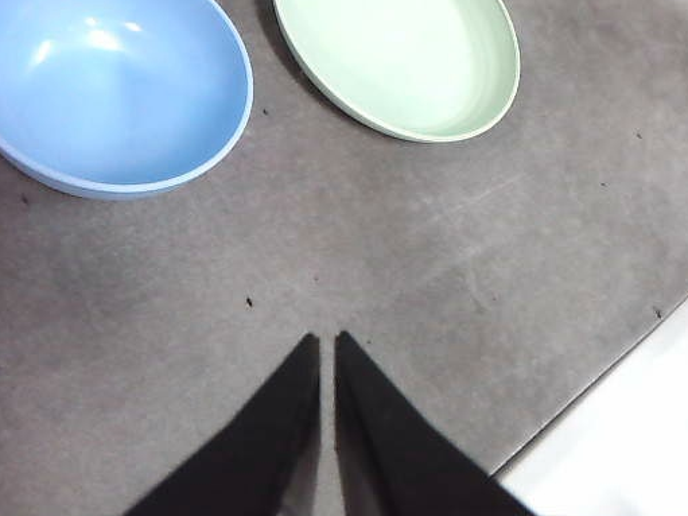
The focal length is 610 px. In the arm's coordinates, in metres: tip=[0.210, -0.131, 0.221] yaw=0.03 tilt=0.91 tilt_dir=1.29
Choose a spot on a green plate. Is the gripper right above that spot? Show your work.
Green plate: pixel (397, 27)
Spot straight below the gripper: (175, 458)
Error right in the picture ≈ 0.125 m
Error up in the picture ≈ 0.298 m
Picture right, in the arm's axes = (cos(yaw), sin(yaw)) = (cos(0.03), sin(0.03)) = (1.000, 0.030)
Picture up, in the arm's axes = (-sin(yaw), cos(yaw)) = (-0.030, 1.000)
Move = error right * picture right + error up * picture up = 0.125 * (1.000, 0.030) + 0.298 * (-0.030, 1.000) = (0.116, 0.302) m
New position = tip + move = (0.210, -0.131) + (0.116, 0.302) = (0.326, 0.171) m
Length of the move = sqrt(0.116^2 + 0.302^2) = 0.324 m
Lined up (within 0.02 m)? 0.324 >= 0.02, so no
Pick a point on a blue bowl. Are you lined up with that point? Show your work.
Blue bowl: pixel (101, 72)
Spot straight below the gripper: (175, 458)
Error right in the picture ≈ -0.066 m
Error up in the picture ≈ 0.189 m
Picture right, in the arm's axes = (cos(yaw), sin(yaw)) = (cos(0.03), sin(0.03)) = (1.000, 0.030)
Picture up, in the arm's axes = (-sin(yaw), cos(yaw)) = (-0.030, 1.000)
Move = error right * picture right + error up * picture up = -0.066 * (1.000, 0.030) + 0.189 * (-0.030, 1.000) = (-0.072, 0.187) m
New position = tip + move = (0.210, -0.131) + (-0.072, 0.187) = (0.138, 0.056) m
Length of the move = sqrt((-0.072)^2 + 0.187^2) = 0.200 m
Lined up (within 0.02 m)? 0.200 >= 0.02, so no
